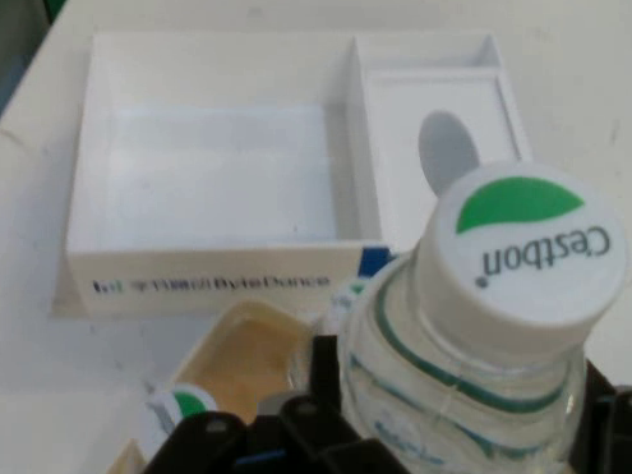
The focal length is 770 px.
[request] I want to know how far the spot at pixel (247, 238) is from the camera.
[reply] The spot at pixel (247, 238) lies at roughly 55.9 cm from the camera.
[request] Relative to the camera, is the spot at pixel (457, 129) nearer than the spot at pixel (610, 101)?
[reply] Yep
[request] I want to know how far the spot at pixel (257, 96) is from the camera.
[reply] Measured from the camera, the spot at pixel (257, 96) is 62.2 cm away.
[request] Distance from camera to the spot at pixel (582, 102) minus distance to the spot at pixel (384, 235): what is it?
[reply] The camera's distance to the spot at pixel (582, 102) is greater than its distance to the spot at pixel (384, 235) by 18.0 cm.
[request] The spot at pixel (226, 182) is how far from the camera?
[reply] Judging by eye, the spot at pixel (226, 182) is 58.8 cm from the camera.
